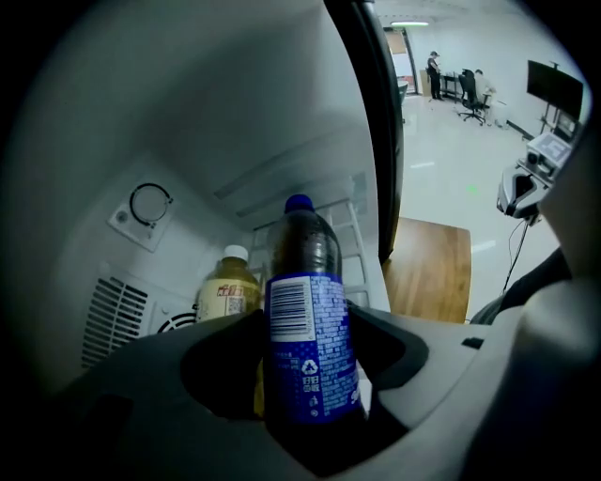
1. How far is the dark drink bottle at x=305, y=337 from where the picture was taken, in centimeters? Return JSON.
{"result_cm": 5.8}
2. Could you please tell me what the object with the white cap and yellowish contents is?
A drink bottle
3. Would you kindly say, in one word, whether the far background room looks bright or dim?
Bright
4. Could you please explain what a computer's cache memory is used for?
Cache memory stores frequently used data so the processor can access it quickly.
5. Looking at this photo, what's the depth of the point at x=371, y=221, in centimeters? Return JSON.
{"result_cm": 21.6}
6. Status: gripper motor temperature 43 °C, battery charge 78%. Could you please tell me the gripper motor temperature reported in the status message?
The gripper motor temperature is 43 °C.
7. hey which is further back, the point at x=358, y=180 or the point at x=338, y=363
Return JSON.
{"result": "point at x=358, y=180"}
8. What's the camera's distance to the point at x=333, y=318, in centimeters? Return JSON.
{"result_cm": 6.4}
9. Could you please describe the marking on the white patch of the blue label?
It is a barcode made of dark parallel lines.
